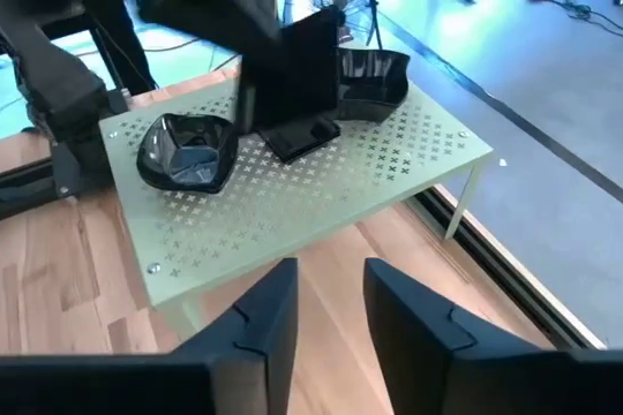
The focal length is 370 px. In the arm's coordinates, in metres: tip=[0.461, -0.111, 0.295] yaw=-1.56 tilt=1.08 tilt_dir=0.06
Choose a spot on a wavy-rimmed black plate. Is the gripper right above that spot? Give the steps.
Wavy-rimmed black plate: pixel (189, 150)
Going straight down, the gripper lands: below the picture
Gap right in the picture ≈ -0.119 m
Gap up in the picture ≈ 0.194 m
Picture right, in the arm's axes = (cos(yaw), sin(yaw)) = (cos(-1.56), sin(-1.56)) = (0.011, -1.000)
Picture up, in the arm's axes = (-sin(yaw), cos(yaw)) = (1.000, 0.011)
Move = gap right × picture right + gap up × picture up = -0.119 × (0.011, -1.000) + 0.194 × (1.000, 0.011) = (0.193, 0.121) m
Target = tip + move = (0.461, -0.111) + (0.193, 0.121) = (0.654, 0.010) m
Distance to move = √(0.193² + 0.121²) = 0.228 m
Lined up (within 0.02 m)? 0.228 ≥ 0.02, so no
